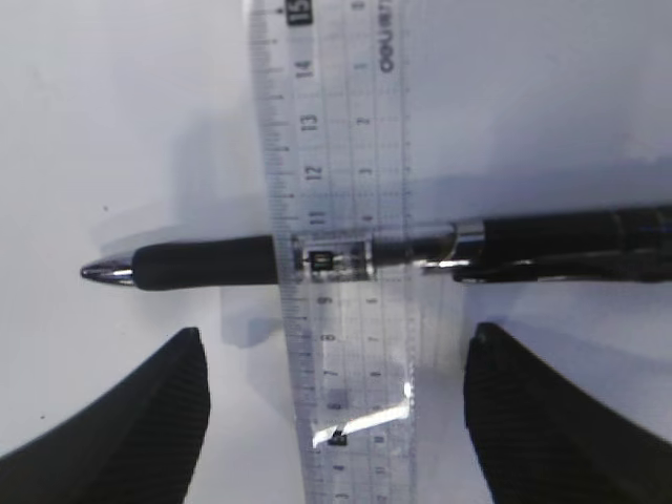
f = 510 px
Operator: What is the distance between the spot at pixel (65, 312) and the black pen @ (209, 263), measured point to point?
a: 89mm b: 52mm
Robot: b
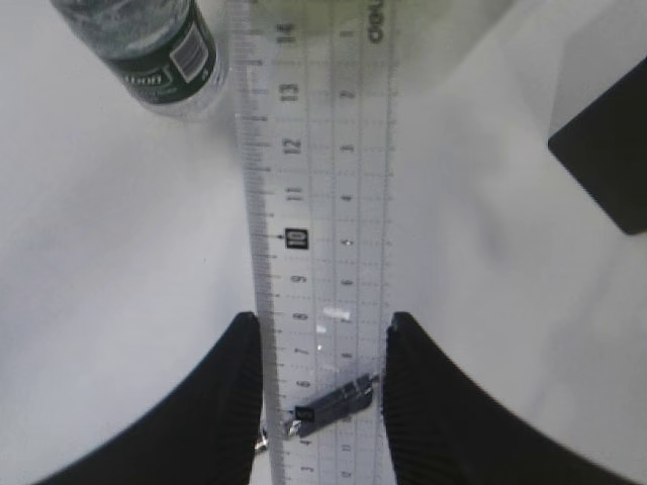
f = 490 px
Operator: What is the distance between the spot at pixel (99, 143) and the spot at pixel (456, 179), measured point to point?
a: 229mm b: 390mm
Robot: a
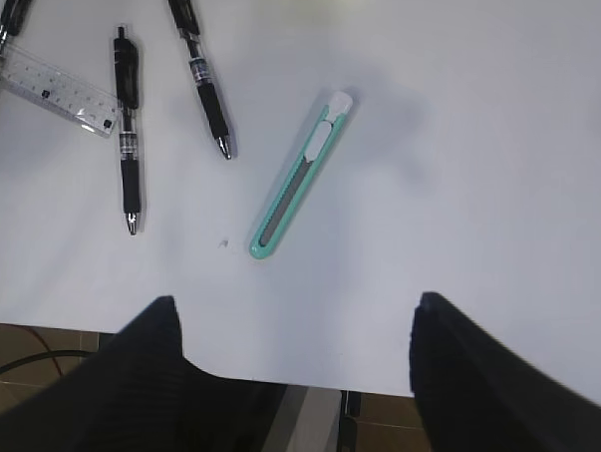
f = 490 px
Operator: What is the distance between the spot at pixel (84, 292) and the teal knife @ (302, 178), measured point to point?
a: 351mm b: 187mm
Robot: b
